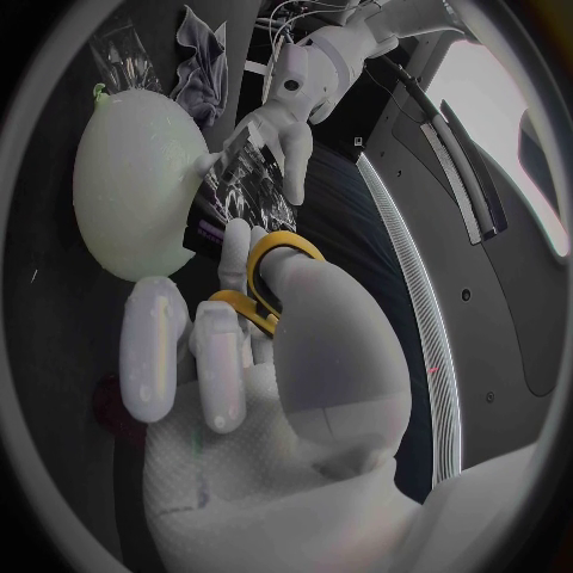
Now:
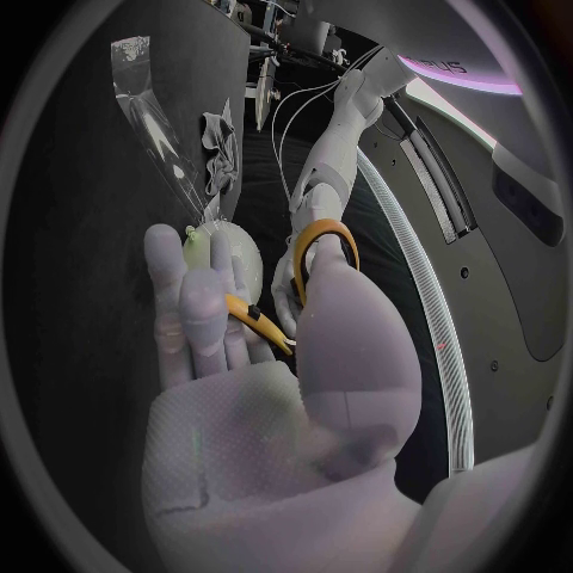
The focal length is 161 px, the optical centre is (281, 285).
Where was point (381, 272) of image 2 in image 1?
[378, 282]
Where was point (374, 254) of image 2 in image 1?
[373, 262]
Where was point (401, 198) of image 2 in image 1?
[404, 210]
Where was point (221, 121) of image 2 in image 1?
[210, 35]
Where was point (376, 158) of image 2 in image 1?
[381, 167]
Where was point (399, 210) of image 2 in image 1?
[400, 222]
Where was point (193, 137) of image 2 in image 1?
[164, 22]
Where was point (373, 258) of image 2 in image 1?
[370, 265]
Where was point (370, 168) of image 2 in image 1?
[374, 177]
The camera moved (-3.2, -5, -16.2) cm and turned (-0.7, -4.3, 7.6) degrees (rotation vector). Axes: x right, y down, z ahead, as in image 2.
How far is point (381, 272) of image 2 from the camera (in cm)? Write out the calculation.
Match in image 1: (378, 282)
Lens distortion: too large to triangulate
Estimated depth ~ 121.6 cm
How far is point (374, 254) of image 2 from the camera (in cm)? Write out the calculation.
Match in image 1: (373, 262)
Lens distortion: too large to triangulate
Estimated depth ~ 129.0 cm
